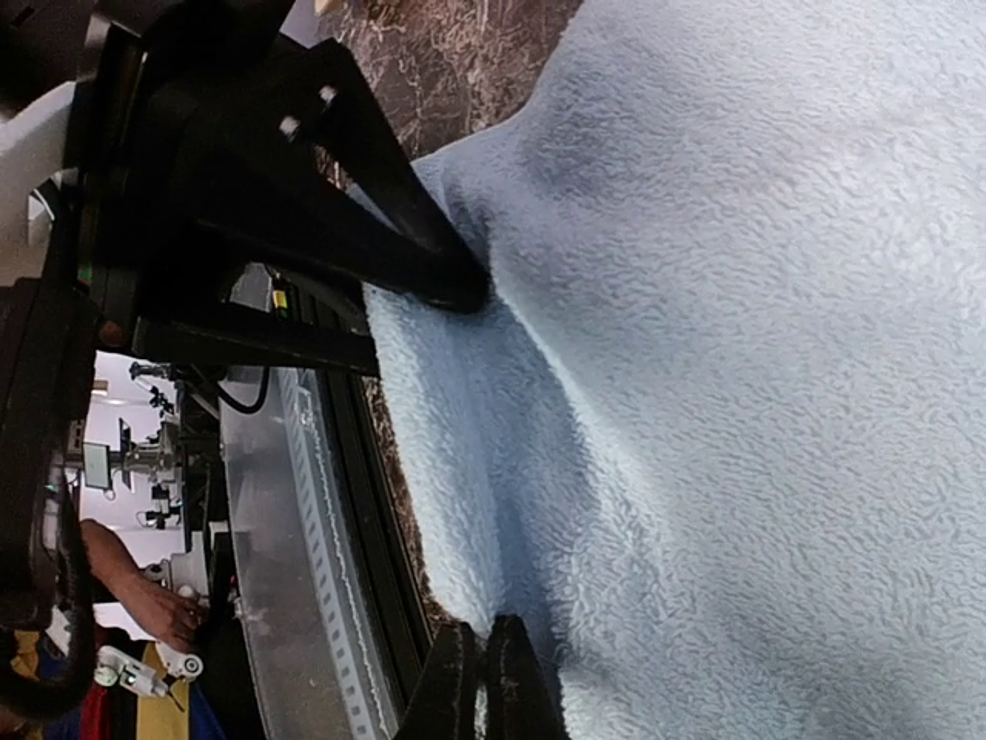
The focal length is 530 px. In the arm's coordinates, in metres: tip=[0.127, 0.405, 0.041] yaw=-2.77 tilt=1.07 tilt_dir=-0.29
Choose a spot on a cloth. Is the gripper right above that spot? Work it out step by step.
Cloth: at (697, 450)
Going straight down, the gripper lands at: (544, 622)
Error right in the image ~ 0.033 m
Error up in the image ~ 0.037 m
Image right, in the arm's axes = (cos(yaw), sin(yaw)) = (cos(-2.77), sin(-2.77)) = (-0.932, -0.363)
Image up, in the arm's axes = (-sin(yaw), cos(yaw)) = (0.363, -0.932)
Move = error right * image right + error up * image up = 0.033 * (-0.932, -0.363) + 0.037 * (0.363, -0.932) = (-0.017, -0.046) m
Goal = tip + move = (0.127, 0.405) + (-0.017, -0.046) = (0.110, 0.359) m
Length of the move = sqrt((-0.017)**2 + (-0.046)**2) = 0.049 m
Lined up (within 0.02 m)? 0.049 >= 0.02, so no
